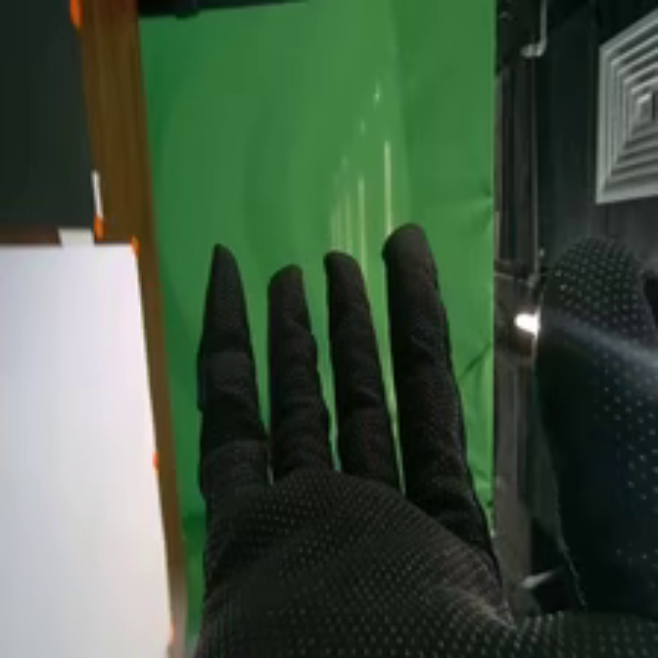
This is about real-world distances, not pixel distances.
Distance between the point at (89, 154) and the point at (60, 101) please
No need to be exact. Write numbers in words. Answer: Four centimetres.
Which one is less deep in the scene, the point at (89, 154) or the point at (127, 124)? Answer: The point at (89, 154).
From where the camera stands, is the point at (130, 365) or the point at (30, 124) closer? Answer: The point at (30, 124).
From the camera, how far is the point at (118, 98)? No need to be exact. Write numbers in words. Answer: Forty centimetres.
